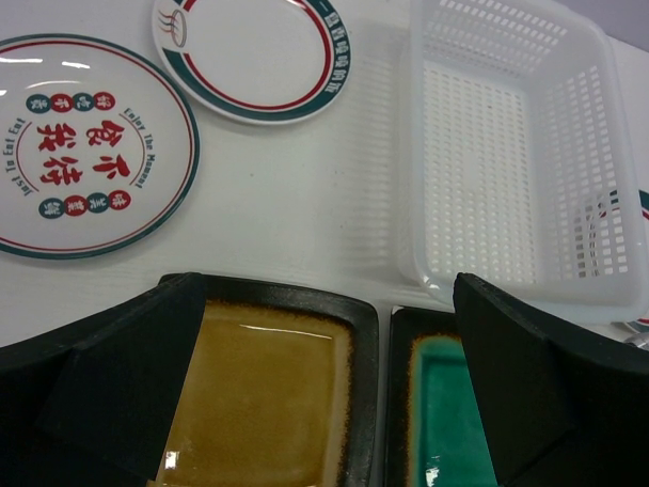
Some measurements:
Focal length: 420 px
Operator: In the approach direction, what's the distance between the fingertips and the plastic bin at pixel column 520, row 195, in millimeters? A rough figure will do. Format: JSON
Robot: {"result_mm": 274}
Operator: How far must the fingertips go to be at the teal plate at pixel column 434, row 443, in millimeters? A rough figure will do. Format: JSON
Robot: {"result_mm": 309}
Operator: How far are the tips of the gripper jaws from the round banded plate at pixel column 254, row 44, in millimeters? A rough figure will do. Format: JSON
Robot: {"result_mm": 368}
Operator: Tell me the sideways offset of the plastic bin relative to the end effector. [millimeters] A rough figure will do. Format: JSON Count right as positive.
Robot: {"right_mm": 219}
